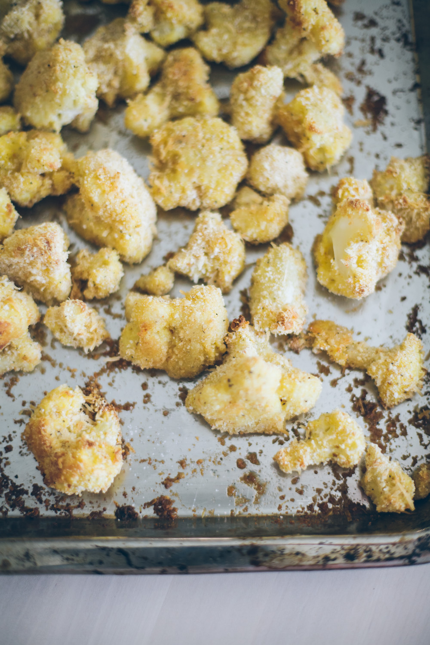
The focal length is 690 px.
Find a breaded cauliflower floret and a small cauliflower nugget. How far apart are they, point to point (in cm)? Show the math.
Breaded cauliflower floret: pixel (253, 388), depth ≈ 28.5 cm
Small cauliflower nugget: pixel (112, 206), depth ≈ 31.0 cm
Offset across the image ≈ 10.1 cm
Depth offset = 31.0 − 28.5 = 2.5 cm
Total distance = √(offset across the image² + depth offset²) = √(10.1² + 2.5²) = 10.4 cm
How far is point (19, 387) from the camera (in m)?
0.319
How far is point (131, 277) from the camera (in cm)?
33.0
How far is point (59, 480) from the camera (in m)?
0.296
